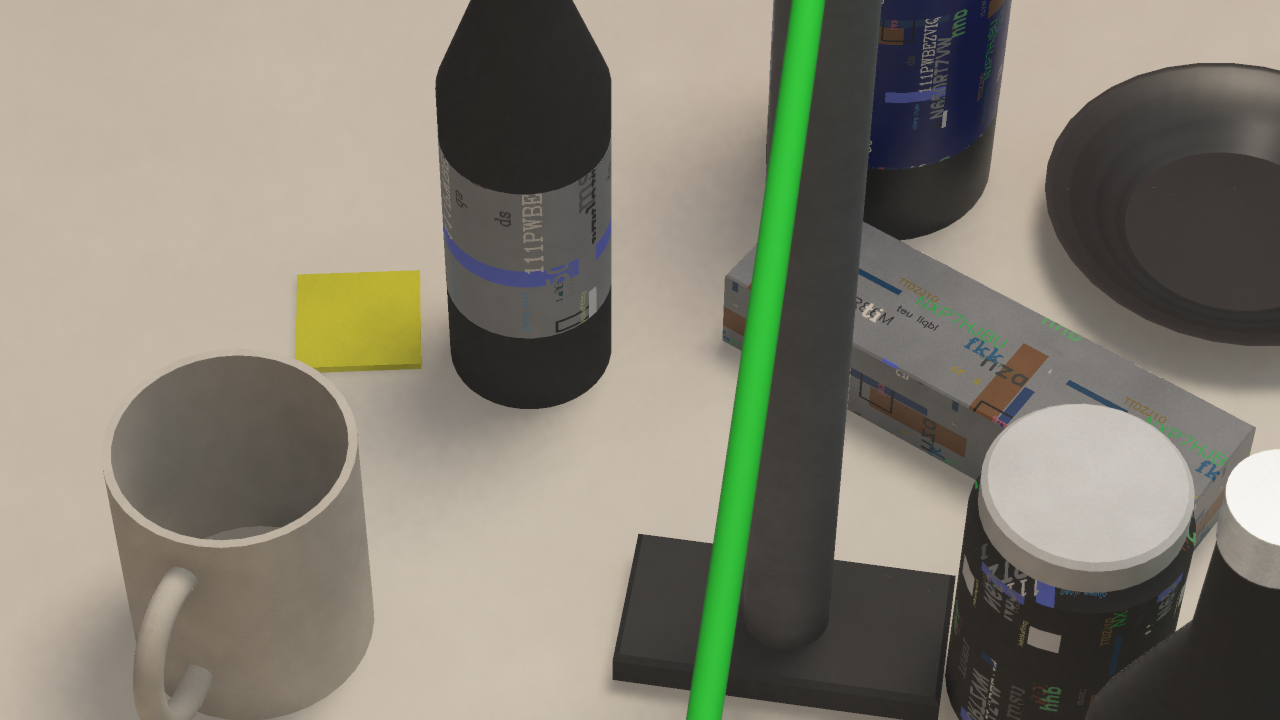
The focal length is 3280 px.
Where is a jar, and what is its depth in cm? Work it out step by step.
Location: (1067, 562)
Endpoints: (961, 553), (1185, 583)
Apparent size = sqrt((1185 - 961)^2 + (583 - 553)^2) = 226 px
Actual size: about 7.1 cm
Depth = focal length * actual size / apparent size = 3280 * 7.1 / 226 = 103.0 cm
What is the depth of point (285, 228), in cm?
125.9
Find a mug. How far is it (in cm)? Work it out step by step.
Location: (230, 481)
Endpoints: (118, 546), (365, 522)
Apparent size = sqrt((365 - 118)^2 + (546 - 522)^2) = 248 px
Actual size: about 8.1 cm
Depth = focal length * actual size / apparent size = 3280 * 8.1 / 248 = 107.1 cm
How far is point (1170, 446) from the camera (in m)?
1.044
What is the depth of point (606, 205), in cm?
114.8
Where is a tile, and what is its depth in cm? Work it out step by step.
Location: (359, 321)
Endpoints: (296, 323), (420, 319)
Apparent size = sqrt((420 - 296)^2 + (323 - 319)^2) = 124 px
Actual size: about 4.6 cm
Depth = focal length * actual size / apparent size = 3280 * 4.6 / 124 = 121.7 cm
